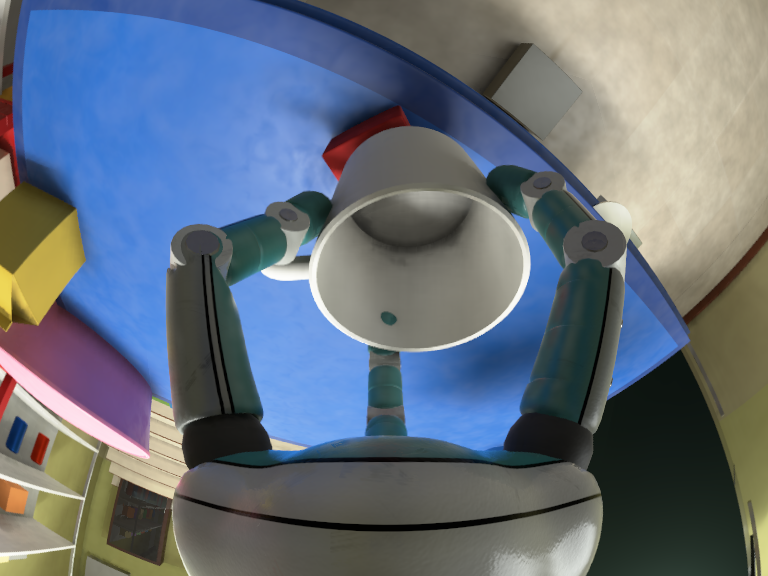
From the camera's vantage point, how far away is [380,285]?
0.180m

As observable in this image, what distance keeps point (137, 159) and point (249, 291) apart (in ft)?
0.641

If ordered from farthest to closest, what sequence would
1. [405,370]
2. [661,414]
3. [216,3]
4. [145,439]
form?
1. [661,414]
2. [145,439]
3. [405,370]
4. [216,3]

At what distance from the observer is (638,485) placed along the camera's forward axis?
802 millimetres

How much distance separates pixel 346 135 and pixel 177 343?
0.610ft

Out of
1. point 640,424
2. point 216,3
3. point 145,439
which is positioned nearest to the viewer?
point 216,3

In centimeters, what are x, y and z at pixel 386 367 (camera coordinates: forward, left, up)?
(15.2, -0.1, -4.0)

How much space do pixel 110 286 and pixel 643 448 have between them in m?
1.796

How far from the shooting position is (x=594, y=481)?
3.7 centimetres

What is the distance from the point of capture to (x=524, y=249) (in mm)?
109

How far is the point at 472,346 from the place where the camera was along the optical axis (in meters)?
0.400

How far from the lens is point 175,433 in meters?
2.345

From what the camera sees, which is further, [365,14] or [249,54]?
[365,14]

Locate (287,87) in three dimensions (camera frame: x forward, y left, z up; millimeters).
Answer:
(185, 71, 148)

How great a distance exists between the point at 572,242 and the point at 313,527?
80 mm

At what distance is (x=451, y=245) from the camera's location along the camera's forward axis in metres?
0.196

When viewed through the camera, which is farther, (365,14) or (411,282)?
(365,14)

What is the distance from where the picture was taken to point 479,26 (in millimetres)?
625

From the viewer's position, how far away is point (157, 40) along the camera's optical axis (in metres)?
0.138

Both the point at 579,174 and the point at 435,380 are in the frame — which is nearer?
the point at 435,380

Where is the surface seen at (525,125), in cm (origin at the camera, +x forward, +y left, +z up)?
(75.7, -42.2, 48.5)

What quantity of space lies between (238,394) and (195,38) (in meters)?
0.258

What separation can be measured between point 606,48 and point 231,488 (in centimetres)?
123.9
